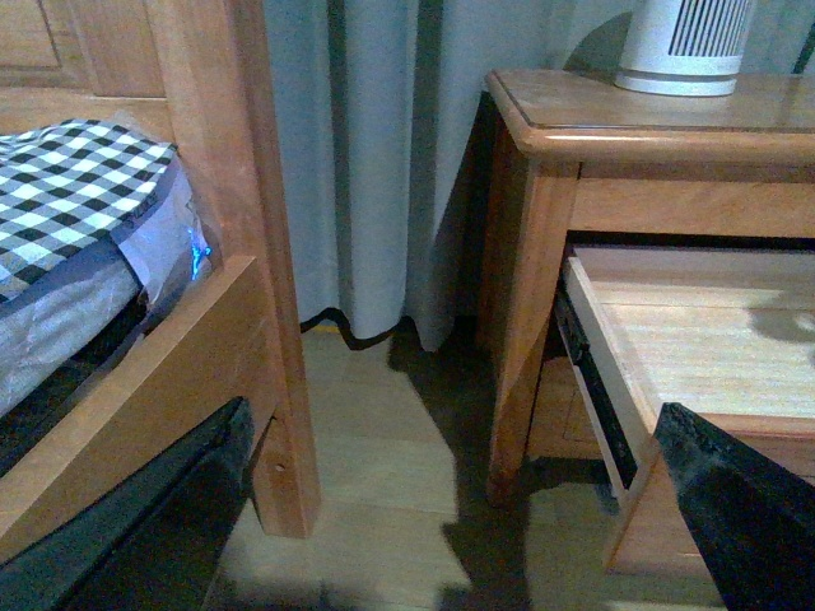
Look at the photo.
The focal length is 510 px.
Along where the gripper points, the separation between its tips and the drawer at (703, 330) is 25cm.
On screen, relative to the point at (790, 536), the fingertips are higher.
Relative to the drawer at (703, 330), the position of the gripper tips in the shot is lower.
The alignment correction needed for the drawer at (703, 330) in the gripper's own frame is 22cm right and 13cm down.
